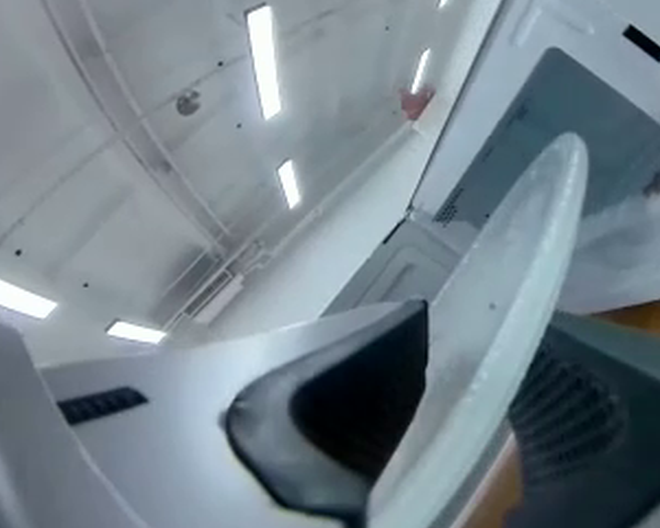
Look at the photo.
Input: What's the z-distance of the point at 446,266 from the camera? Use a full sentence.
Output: In camera coordinates, the point at 446,266 has a depth of 369 millimeters.
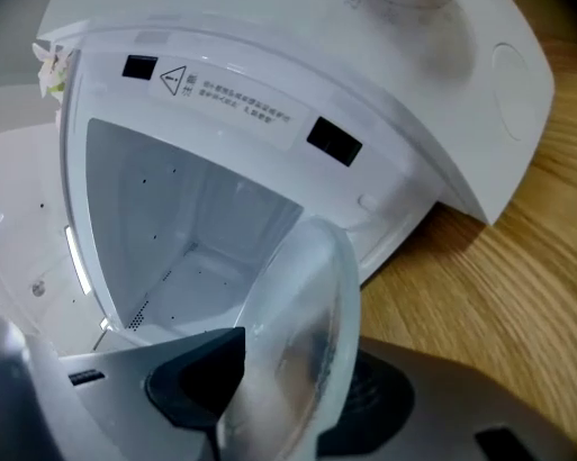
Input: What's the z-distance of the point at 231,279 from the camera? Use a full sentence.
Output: In camera coordinates, the point at 231,279 has a depth of 371 millimeters.
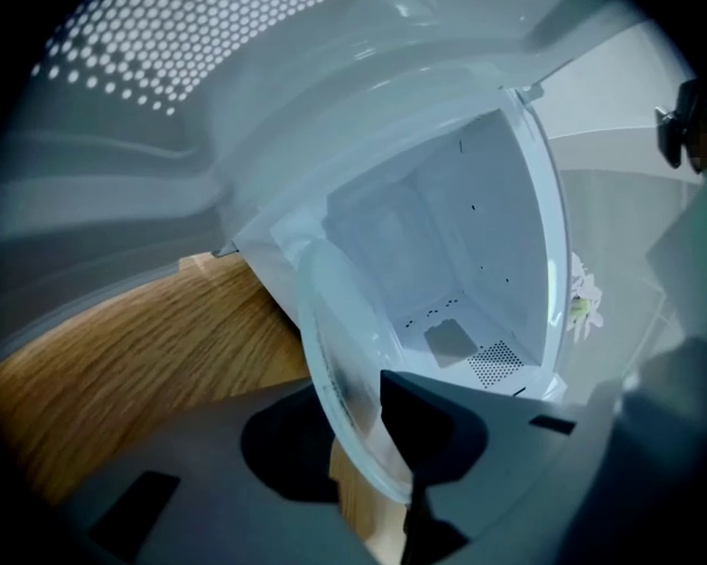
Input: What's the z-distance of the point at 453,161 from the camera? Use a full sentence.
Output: In camera coordinates, the point at 453,161 has a depth of 157 millimeters.
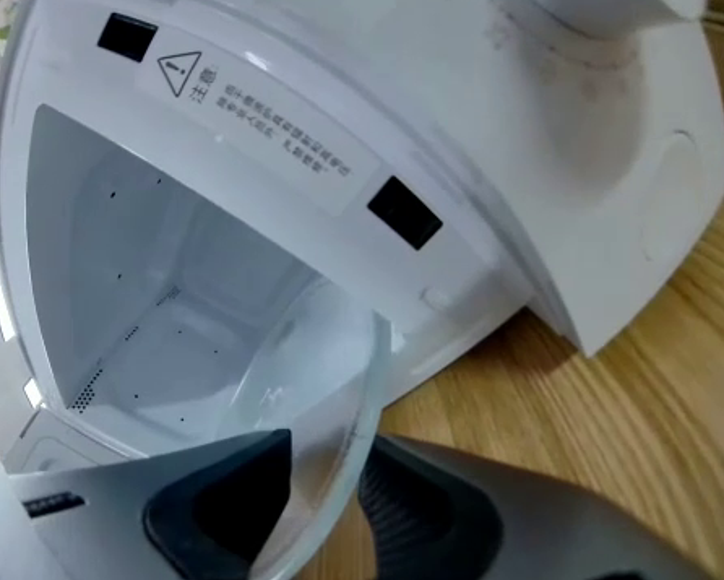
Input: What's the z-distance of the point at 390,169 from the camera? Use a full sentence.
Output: In camera coordinates, the point at 390,169 has a depth of 66 millimeters.
